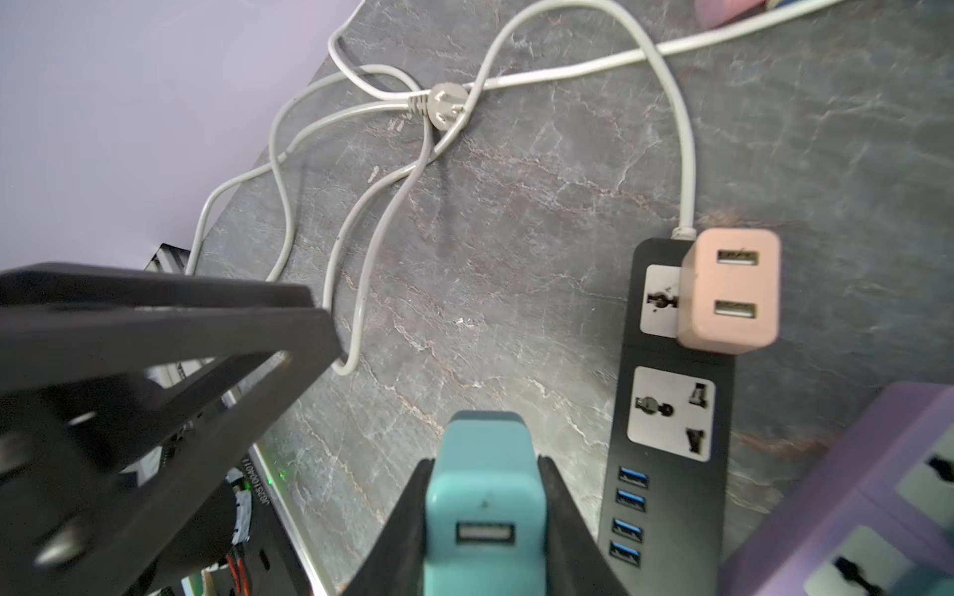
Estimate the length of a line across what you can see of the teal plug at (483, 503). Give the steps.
Physical size ≈ 2.6 cm
Opposite edges: (425, 503), (545, 503)
Apparent size = 545 - 425 = 120 px
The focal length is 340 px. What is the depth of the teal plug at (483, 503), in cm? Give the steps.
Distance from the camera = focal length × physical size / apparent size = 340 × 2.6 / 120 = 7.4 cm
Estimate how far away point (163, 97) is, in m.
0.355
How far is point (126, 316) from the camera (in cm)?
7.4
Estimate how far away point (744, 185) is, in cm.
19.5
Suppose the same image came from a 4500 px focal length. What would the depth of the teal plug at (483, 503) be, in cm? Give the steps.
Distance from the camera = focal length × physical size / apparent size = 4500 × 2.6 / 120 = 97.5 cm
